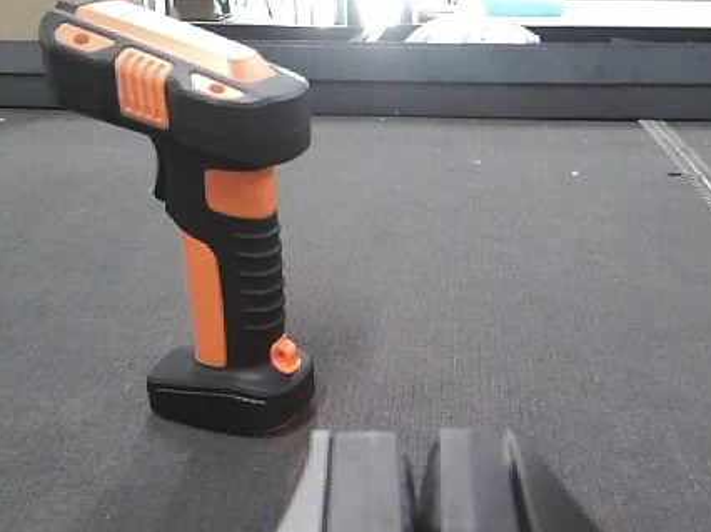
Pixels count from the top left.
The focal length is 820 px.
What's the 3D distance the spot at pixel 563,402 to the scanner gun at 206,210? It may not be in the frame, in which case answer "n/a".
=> about 19 cm
